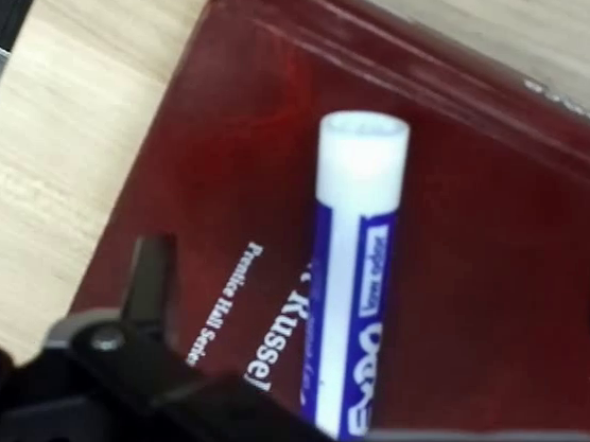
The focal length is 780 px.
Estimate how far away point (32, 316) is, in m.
0.24
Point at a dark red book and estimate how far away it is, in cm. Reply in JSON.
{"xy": [538, 180], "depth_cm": 17.8}
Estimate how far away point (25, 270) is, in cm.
23.3
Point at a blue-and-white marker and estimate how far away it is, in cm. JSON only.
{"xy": [363, 138], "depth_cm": 16.4}
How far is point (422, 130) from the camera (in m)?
0.18
